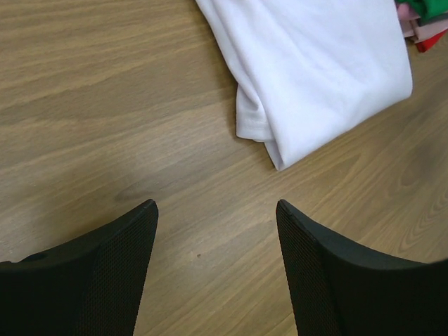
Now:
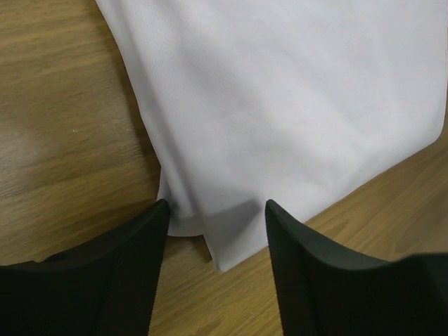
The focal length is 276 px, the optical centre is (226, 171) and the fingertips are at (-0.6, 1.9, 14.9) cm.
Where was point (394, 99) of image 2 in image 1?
[371, 62]
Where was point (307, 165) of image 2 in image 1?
[325, 97]
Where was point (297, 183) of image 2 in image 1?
[322, 107]
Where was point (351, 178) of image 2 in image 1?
[355, 108]
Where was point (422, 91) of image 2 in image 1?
[389, 58]
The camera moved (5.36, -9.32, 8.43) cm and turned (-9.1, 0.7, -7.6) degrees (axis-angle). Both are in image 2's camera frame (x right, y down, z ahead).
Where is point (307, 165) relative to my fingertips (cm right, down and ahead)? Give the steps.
Same point in image 1: (325, 97)
Lens distortion: small
With the camera's turn undone = (325, 97) rotated by (9.1, -0.7, 7.6) degrees = (339, 63)
Shift in y = 63 - 165 = -102 px
Pixels from centre = 63 - 171 = -108 px
Depth = (focal length * move down - pixels from centre * move ahead) / shift = (276 * (-9.32) - (-108) * 8.43) / (-102) = (-2572.32 - (-910.44)) / (-102) = -1661.88 / (-102) = 16.3 cm
Right of the camera = (x - centre x) * depth / focal length = (307 - 226) * 16.3 / 276 = 4.8 cm
Down from the camera = (y - centre y) * depth / focal length = (165 - 171) * 16.3 / 276 = -0.4 cm
Offset = (right, down, depth) - fingertips = (4.8, -0.4, 16.3) - (-0.6, 1.9, 14.9) = (5.4, -2.3, 1.4) cm
Would closing now pinch that exact spot? no
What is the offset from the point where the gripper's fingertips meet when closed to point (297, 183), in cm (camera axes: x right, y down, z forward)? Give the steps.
Same point in image 1: (322, 107)
Lens distortion: small
With the camera's turn undone = (322, 107) rotated by (9.1, -0.7, 7.6) degrees = (334, 73)
Shift in y = 73 - 183 = -110 px
Pixels from centre = 73 - 171 = -98 px
Depth = (focal length * move down - pixels from centre * move ahead) / shift = (276 * (-9.32) - (-98) * 8.43) / (-110) = (-2572.32 - (-826.14)) / (-110) = -1746.18 / (-110) = 15.9 cm
Right of the camera = (x - centre x) * depth / focal length = (297 - 226) * 15.9 / 276 = 4.1 cm
Down from the camera = (y - centre y) * depth / focal length = (183 - 171) * 15.9 / 276 = 0.7 cm
Offset = (right, down, depth) - fingertips = (4.1, 0.7, 15.9) - (-0.6, 1.9, 14.9) = (4.7, -1.2, 1.0) cm
Would closing now pinch that exact spot? maybe
